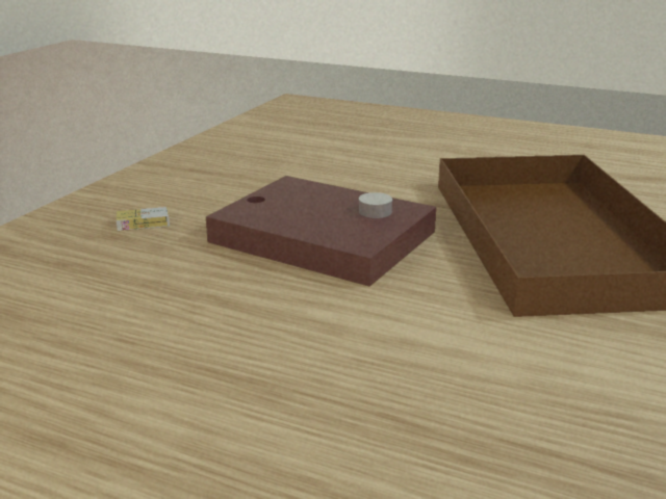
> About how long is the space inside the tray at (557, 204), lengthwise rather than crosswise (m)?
0.311
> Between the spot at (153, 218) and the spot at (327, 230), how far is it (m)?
0.200
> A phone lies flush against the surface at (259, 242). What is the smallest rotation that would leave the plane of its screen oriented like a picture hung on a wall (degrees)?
0
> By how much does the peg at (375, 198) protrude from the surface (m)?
0.015
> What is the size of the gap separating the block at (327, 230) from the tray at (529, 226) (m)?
0.031
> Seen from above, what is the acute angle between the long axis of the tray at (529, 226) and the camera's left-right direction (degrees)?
85
